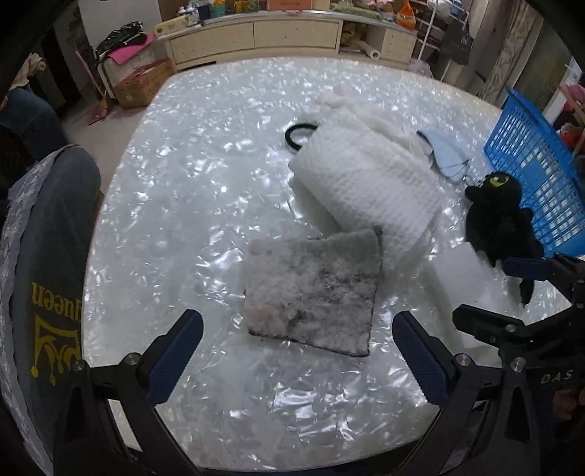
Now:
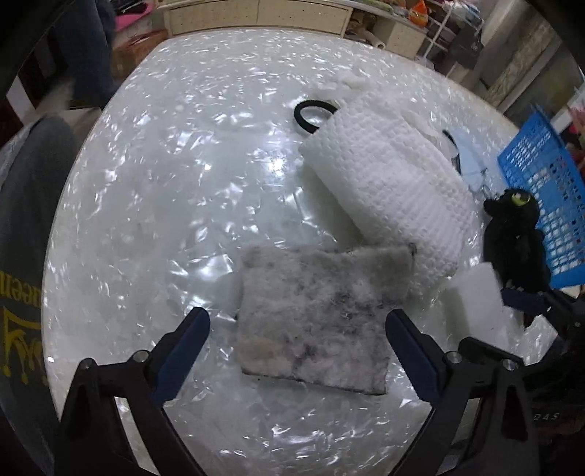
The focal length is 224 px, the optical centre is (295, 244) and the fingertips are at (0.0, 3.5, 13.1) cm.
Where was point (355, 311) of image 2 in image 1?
[336, 284]
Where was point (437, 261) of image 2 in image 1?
[401, 239]
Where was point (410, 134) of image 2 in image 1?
[376, 141]
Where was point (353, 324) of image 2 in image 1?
[335, 294]
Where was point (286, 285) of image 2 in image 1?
[281, 266]
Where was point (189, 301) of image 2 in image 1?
[210, 284]
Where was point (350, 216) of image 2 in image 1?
[330, 212]
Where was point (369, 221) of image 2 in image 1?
[342, 213]
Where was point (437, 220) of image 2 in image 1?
[401, 207]
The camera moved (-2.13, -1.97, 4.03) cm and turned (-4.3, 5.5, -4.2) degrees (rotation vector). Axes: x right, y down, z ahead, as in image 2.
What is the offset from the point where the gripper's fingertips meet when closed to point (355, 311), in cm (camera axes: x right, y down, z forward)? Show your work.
In image 1: (336, 284)
Lens distortion: small
Without the rotation = (336, 284) rotated by (4.3, -5.5, 4.2) degrees = (311, 269)
Disparity in x = 311 - 355 = -44 px
Pixels from centre = 311 - 295 = 16 px
Depth = (focal length · move right - pixels from centre · move ahead) / disparity = (224 · (-2.13) - 16 · 4.03) / (-44) = (-477.12 - 64.48) / (-44) = -541.6 / (-44) = 12.3 cm
Right of the camera ≈ 3.5 cm
Down from the camera ≈ 3.9 cm
Offset = (right, down, depth) - fingertips = (3.5, 3.9, 12.3) - (0.0, 3.5, 13.1) = (3.5, 0.4, -0.8) cm
Between the fingers? maybe
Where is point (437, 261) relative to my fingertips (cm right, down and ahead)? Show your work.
In image 1: (401, 239)
Lens distortion: too large to triangulate
Depth by eye ≈ 11.5 cm
Right of the camera ≈ 8.6 cm
Down from the camera ≈ 1.0 cm
Offset = (right, down, depth) - fingertips = (8.6, 1.0, 11.5) - (0.0, 3.5, 13.1) = (8.6, -2.5, -1.6) cm
Between the fingers? no
